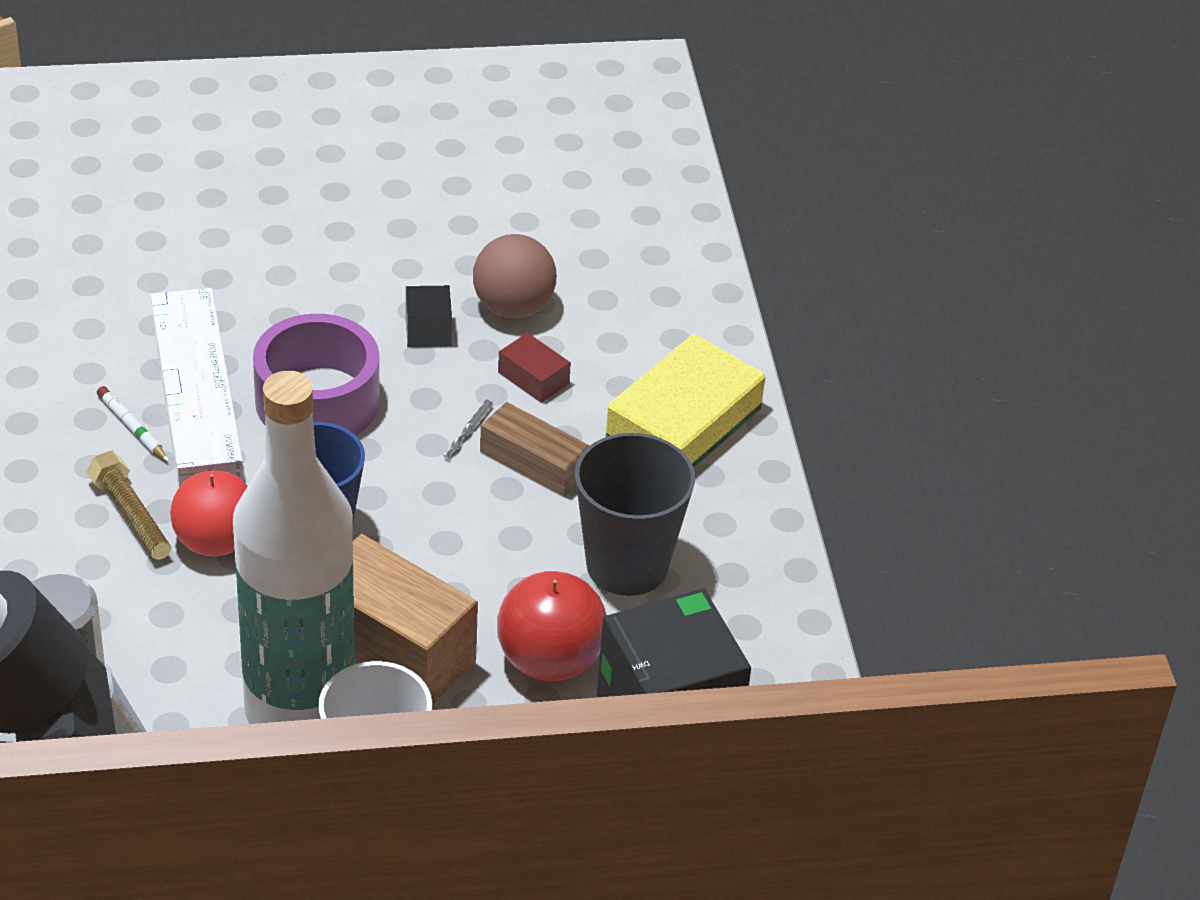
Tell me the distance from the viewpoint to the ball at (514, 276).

211 cm

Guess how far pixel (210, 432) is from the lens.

199 cm

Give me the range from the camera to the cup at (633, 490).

196 cm

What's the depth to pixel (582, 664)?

186 cm

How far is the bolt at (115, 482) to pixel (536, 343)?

35 cm

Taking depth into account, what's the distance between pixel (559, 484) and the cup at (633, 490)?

7 cm

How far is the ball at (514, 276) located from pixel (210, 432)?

28 cm

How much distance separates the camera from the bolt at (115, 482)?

198 cm

